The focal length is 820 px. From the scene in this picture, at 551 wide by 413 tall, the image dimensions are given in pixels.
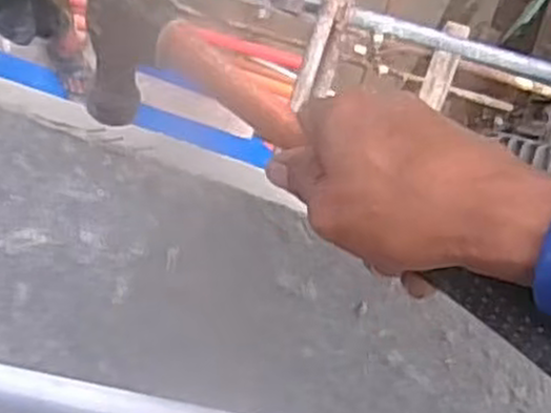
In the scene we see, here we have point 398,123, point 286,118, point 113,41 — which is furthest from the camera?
point 113,41

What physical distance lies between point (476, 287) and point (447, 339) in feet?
0.397

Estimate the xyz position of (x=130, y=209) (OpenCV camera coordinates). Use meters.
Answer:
(-0.078, 0.002, 0.443)

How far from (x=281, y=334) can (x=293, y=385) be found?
29 millimetres

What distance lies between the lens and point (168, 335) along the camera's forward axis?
17.39 inches

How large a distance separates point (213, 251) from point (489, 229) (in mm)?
201

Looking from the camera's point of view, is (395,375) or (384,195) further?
(395,375)

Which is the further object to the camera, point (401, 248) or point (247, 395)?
point (247, 395)

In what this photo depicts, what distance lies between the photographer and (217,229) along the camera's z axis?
43.2cm

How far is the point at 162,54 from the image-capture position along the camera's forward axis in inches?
14.82

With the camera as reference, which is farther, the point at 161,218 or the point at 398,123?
the point at 161,218

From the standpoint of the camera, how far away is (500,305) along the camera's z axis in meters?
0.304

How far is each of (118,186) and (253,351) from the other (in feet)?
0.376

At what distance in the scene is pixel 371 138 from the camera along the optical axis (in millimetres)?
293

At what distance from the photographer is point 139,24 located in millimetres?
377

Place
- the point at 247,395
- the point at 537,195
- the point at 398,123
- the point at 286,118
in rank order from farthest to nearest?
1. the point at 247,395
2. the point at 286,118
3. the point at 398,123
4. the point at 537,195

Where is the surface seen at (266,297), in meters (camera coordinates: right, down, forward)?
(-0.005, 0.048, 0.428)

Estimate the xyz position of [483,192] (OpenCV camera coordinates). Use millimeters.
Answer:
(67, -4, 264)

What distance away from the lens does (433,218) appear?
0.272m

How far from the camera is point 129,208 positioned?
443 mm

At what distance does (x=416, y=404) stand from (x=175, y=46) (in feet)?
0.719

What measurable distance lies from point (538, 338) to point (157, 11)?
216 millimetres

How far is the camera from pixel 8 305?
0.457 meters
